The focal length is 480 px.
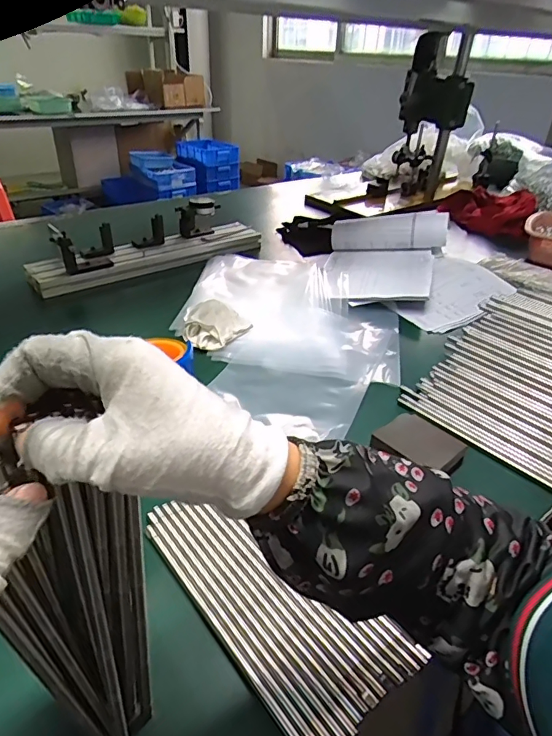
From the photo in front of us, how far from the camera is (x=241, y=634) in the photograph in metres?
0.36

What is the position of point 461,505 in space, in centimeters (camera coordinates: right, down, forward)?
(9.8, 7.3, 25.3)

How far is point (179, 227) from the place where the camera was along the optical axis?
1000 mm

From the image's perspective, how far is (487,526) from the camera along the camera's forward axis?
25.2cm

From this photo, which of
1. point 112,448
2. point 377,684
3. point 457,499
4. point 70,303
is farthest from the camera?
point 70,303

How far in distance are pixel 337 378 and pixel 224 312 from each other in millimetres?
215

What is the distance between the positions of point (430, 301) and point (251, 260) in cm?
35.6

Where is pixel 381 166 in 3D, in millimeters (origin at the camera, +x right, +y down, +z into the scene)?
(343, -656, 1548)

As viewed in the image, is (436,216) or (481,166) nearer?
(436,216)

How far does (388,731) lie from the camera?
0.84 meters

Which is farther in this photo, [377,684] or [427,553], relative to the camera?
[377,684]

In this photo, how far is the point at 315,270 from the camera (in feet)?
3.10

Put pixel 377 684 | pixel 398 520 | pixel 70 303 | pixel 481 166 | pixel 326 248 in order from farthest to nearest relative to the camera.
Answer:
pixel 481 166
pixel 326 248
pixel 70 303
pixel 377 684
pixel 398 520

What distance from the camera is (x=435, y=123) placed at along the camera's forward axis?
1250 millimetres

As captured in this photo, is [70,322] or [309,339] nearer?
[309,339]

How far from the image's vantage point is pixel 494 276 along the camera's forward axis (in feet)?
2.85

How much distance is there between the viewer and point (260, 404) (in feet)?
1.99

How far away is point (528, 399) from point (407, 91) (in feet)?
3.23

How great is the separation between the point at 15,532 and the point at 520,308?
69.9 cm

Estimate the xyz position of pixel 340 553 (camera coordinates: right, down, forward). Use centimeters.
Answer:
(3.0, 8.7, 22.3)

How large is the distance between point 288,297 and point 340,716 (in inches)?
25.13

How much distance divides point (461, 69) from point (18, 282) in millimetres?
1112

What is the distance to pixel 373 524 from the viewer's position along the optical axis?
0.22m
